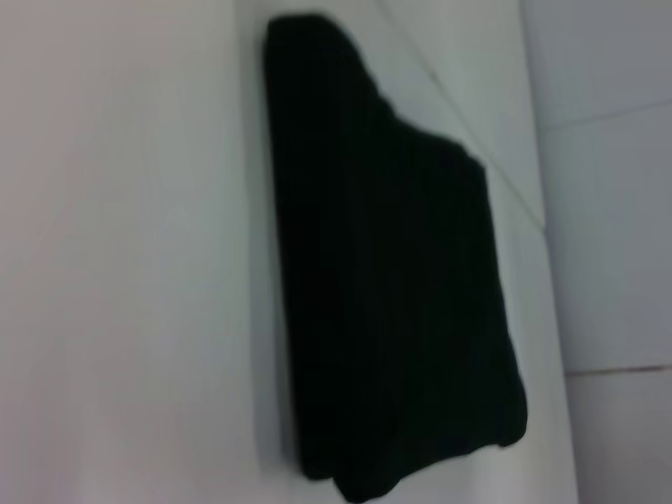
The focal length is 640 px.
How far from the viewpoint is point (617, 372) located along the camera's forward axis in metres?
0.83

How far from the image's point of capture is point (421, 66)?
526 millimetres

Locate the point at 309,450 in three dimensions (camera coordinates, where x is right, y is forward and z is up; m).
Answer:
(-0.009, 0.276, -0.084)

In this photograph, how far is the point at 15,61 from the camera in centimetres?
18.3

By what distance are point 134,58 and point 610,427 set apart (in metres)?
0.79

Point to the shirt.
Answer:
[398,295]

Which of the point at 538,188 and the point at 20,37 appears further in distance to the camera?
the point at 538,188

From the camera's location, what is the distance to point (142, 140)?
0.733ft

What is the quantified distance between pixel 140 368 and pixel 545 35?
95.8 centimetres

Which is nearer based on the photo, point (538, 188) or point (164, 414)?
point (164, 414)

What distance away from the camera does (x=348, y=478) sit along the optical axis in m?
0.27

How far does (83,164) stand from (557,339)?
0.78 metres

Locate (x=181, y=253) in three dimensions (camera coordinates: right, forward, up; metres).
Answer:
(-0.053, 0.230, 0.001)

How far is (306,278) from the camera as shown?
28.7 cm

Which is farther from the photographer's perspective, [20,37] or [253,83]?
[253,83]

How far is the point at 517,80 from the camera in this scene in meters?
0.91

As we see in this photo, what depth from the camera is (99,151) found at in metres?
0.20

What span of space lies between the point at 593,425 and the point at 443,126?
49.9 cm
